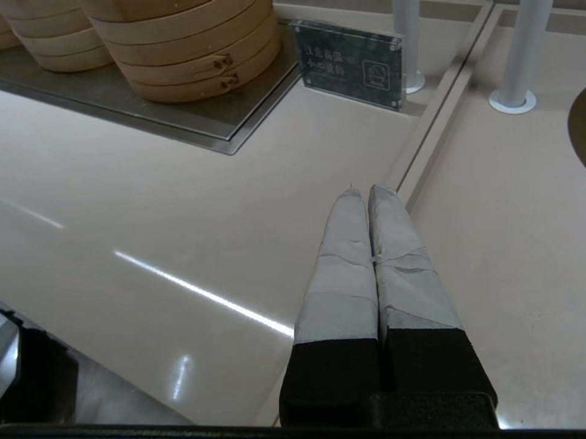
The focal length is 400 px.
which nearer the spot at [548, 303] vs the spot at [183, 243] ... spot at [548, 303]
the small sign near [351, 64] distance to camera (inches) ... 20.2
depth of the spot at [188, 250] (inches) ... 17.8
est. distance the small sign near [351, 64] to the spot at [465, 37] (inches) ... 8.9
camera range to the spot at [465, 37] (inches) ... 23.5
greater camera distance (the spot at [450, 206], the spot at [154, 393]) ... spot at [450, 206]
